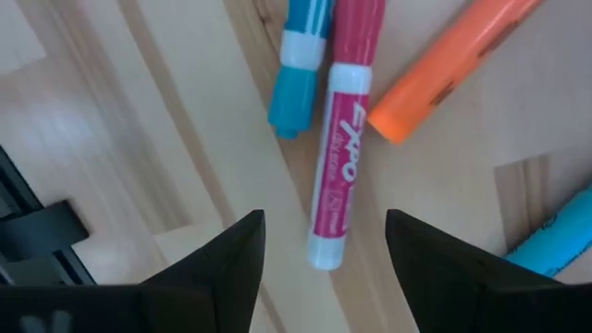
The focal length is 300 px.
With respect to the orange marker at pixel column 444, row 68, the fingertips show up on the left side of the frame.
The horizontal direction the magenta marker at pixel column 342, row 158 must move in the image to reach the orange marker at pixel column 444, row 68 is right.
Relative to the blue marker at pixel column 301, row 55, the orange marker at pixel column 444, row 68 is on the right in the image.
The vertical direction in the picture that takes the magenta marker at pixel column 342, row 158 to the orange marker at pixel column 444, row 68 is up.
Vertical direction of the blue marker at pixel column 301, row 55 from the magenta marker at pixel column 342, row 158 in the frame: up
